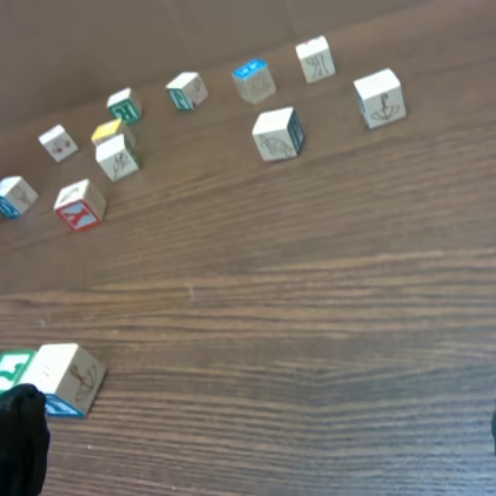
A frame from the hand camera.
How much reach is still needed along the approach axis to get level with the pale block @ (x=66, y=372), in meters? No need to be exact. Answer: Estimated 0.12 m.
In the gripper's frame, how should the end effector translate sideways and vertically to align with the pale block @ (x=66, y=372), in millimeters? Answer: The sideways and vertical offset from the gripper's axis to the pale block @ (x=66, y=372) is 119 mm left and 94 mm down.
